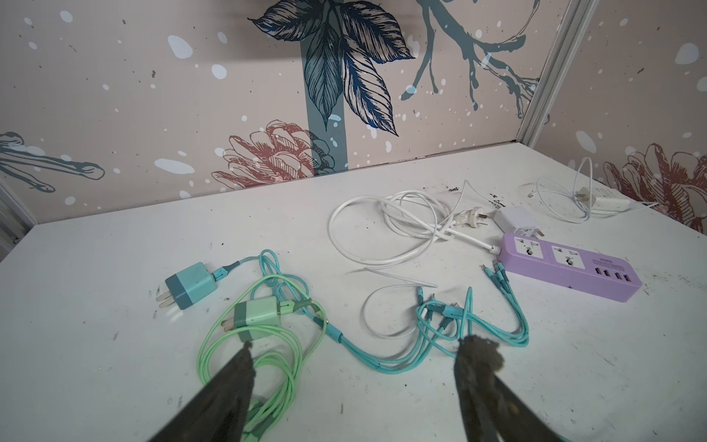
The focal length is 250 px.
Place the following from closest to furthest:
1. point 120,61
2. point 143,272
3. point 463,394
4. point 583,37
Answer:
point 463,394
point 143,272
point 120,61
point 583,37

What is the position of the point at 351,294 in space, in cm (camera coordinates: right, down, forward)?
(-0.1, 9.9, 33.7)

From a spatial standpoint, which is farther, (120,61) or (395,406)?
(120,61)

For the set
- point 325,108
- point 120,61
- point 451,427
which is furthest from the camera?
point 325,108

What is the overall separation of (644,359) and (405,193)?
373 millimetres

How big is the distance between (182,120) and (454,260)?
53.6 cm

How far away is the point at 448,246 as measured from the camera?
1.333 ft

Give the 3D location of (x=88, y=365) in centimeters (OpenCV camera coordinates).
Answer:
(-28.2, 15.1, 26.6)

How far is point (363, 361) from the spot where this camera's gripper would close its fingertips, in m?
0.194

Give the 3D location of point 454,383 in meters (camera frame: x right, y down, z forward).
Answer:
(0.106, 0.163, 0.257)

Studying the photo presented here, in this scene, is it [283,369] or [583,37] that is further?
[583,37]

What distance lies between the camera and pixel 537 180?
1.847 feet

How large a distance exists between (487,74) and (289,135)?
0.517 meters

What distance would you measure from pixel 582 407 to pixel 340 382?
0.238 metres

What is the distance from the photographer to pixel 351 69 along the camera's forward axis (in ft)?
1.714

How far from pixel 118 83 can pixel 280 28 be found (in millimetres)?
282

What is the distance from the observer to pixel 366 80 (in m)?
0.545

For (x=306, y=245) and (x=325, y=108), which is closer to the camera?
(x=306, y=245)

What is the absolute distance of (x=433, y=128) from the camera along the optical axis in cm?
66.3

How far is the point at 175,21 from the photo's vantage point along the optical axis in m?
0.395

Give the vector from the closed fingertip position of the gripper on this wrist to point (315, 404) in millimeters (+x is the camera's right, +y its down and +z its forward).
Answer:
(-35, 122, 148)

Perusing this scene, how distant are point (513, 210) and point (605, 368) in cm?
23.2

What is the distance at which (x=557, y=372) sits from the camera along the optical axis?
0.871 feet

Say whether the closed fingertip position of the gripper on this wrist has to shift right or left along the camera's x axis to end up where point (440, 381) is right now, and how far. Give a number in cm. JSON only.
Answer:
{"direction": "right", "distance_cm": 9.3}

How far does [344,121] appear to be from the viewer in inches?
22.60

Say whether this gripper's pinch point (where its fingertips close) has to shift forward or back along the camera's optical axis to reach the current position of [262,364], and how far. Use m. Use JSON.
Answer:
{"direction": "forward", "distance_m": 0.165}

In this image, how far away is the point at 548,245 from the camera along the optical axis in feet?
1.201
